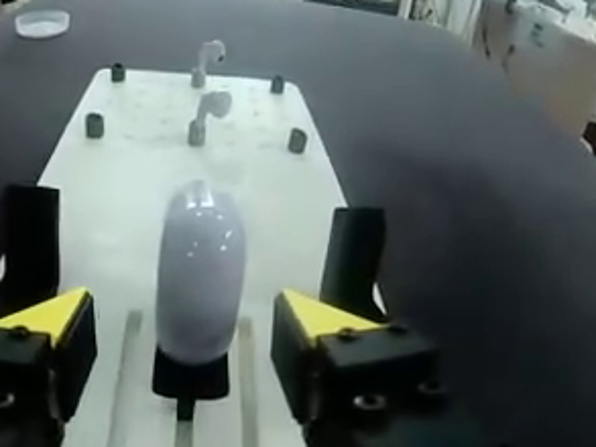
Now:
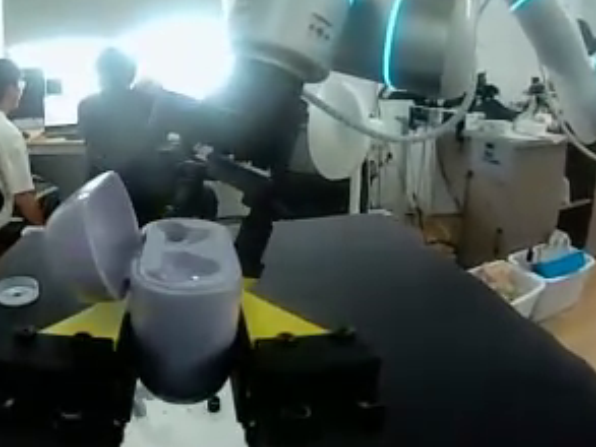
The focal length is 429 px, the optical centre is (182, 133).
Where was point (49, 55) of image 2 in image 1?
out of view
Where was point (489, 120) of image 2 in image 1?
[541, 4]
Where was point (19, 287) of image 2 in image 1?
[45, 21]
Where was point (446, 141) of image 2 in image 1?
[494, 11]
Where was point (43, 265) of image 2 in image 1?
[75, 8]
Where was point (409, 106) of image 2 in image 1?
out of view
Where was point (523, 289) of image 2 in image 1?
hidden
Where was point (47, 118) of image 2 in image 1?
out of view
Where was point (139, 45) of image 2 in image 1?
out of view
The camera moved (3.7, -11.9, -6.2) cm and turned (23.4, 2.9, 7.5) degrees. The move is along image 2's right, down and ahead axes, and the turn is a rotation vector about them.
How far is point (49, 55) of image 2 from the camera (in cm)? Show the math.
Match in image 1: out of view, so can't triangulate
Depth ≈ 282.8 cm
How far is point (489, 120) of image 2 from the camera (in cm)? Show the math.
Match in image 1: (541, 4)
Lens distortion: too large to triangulate
Depth ≈ 174.3 cm
